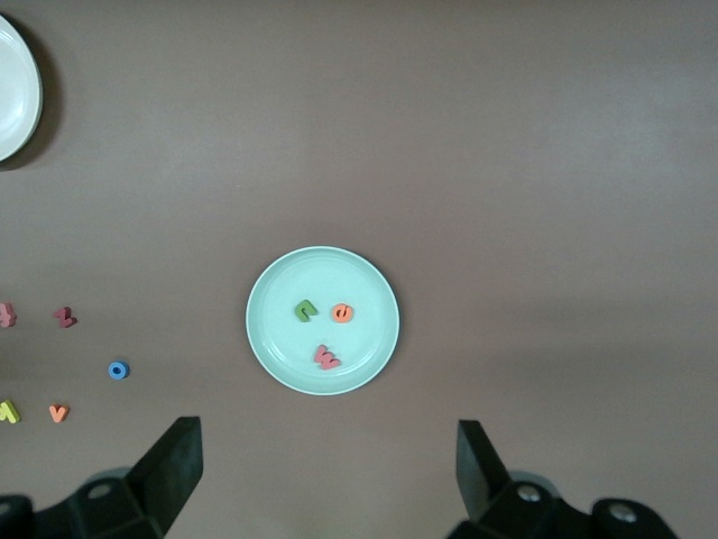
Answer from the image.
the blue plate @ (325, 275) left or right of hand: left
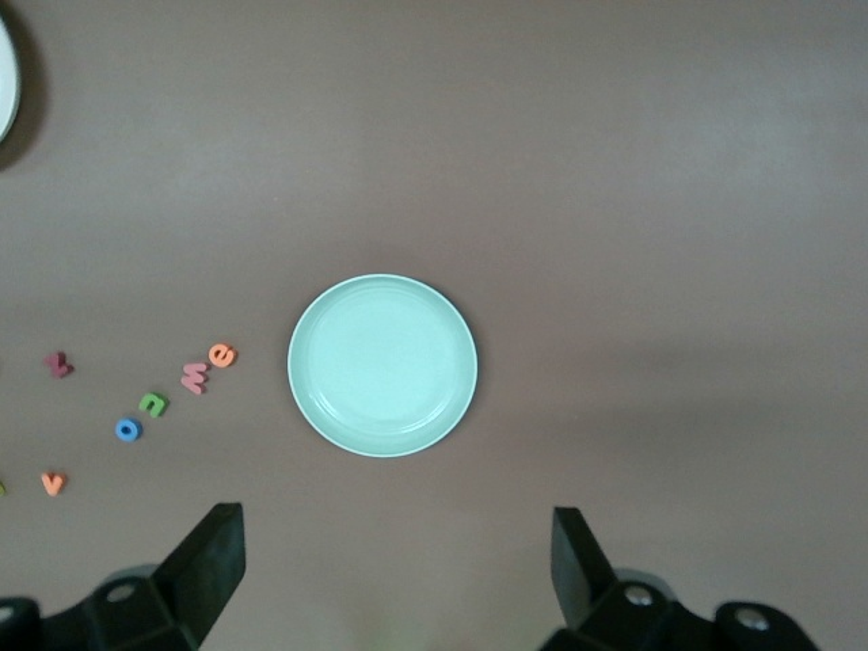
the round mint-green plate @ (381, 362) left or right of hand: left
